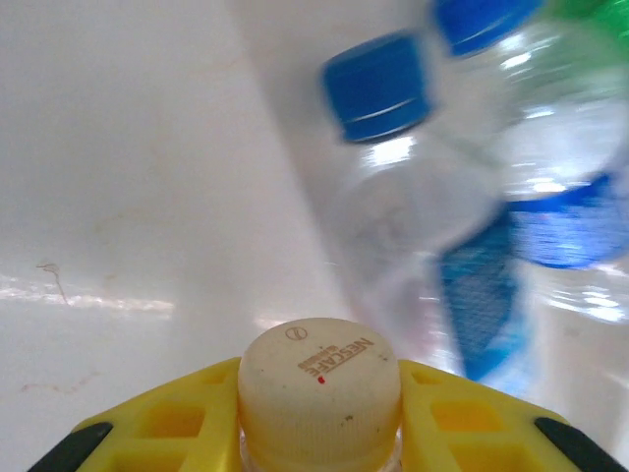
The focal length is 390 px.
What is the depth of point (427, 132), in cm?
16.3
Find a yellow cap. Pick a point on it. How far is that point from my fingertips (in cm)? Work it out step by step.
Where the fingertips would meet: pixel (321, 379), depth ≈ 9.4 cm
Yellow cap: pixel (319, 400), depth ≈ 6.7 cm
Forward = object depth − fingertip depth = 6.7 − 9.4 = -2.7 cm
Right of the fingertips ≈ -0.1 cm
Down from the fingertips ≈ -0.6 cm
Distance = √(forward² + right² + down²) = √((-2.7)² + (-0.1)² + (-0.6)²) = 2.8 cm
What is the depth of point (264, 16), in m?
0.124
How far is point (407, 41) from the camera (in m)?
0.109
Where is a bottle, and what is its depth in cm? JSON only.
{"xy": [566, 221], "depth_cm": 14.2}
